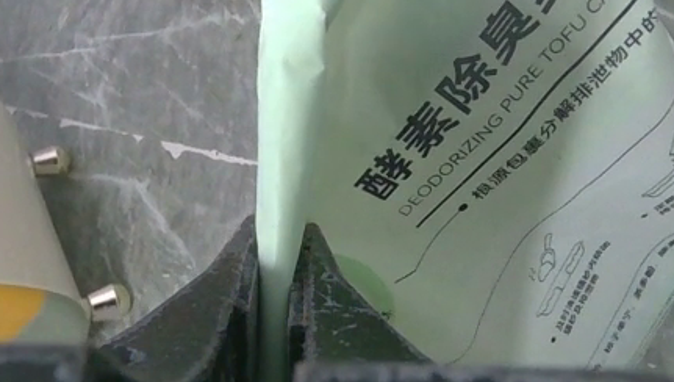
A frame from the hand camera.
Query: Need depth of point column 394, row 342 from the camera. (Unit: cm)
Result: Depth: 8.5cm.
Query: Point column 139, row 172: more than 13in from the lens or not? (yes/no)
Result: Yes.
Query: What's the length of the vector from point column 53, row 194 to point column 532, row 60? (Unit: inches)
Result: About 17.6in.
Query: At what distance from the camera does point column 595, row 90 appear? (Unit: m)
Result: Depth: 0.169m.
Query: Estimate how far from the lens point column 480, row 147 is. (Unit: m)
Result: Somewhere near 0.163m.
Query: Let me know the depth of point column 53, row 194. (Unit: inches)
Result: Close to 20.3in.
